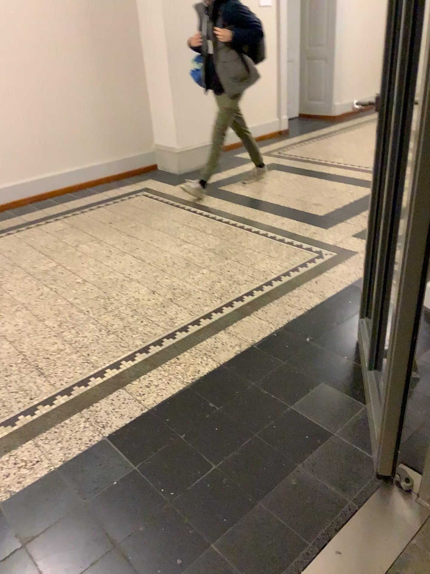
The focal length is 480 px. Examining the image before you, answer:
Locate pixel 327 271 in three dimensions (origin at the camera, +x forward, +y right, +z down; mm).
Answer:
(2955, 701, -59)

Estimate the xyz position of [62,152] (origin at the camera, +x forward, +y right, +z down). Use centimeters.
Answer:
(456, -145, -123)

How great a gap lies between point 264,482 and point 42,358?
1.27 m

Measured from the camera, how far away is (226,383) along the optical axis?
6.72 feet

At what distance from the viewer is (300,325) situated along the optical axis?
2410mm

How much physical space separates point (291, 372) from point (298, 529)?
75 cm

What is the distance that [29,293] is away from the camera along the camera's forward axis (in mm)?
2945

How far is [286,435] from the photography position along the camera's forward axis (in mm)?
1758

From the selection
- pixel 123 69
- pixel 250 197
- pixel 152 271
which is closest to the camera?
pixel 152 271

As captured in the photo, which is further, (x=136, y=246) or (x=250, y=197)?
(x=250, y=197)

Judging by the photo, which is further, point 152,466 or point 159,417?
point 159,417

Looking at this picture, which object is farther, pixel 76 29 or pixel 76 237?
pixel 76 29

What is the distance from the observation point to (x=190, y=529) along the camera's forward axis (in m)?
1.45

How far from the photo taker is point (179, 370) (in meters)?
2.15

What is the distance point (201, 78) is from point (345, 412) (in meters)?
3.50

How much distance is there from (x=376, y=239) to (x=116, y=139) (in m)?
3.91

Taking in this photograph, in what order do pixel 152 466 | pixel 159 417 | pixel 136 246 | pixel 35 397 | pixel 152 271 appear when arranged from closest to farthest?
pixel 152 466 < pixel 159 417 < pixel 35 397 < pixel 152 271 < pixel 136 246

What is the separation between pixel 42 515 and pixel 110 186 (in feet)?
12.4

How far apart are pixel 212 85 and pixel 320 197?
1405mm

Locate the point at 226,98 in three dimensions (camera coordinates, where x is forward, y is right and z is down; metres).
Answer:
(4.28, 0.11, -1.63)

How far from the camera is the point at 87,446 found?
1.78 m

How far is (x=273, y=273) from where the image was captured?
117 inches

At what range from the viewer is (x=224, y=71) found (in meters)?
4.02
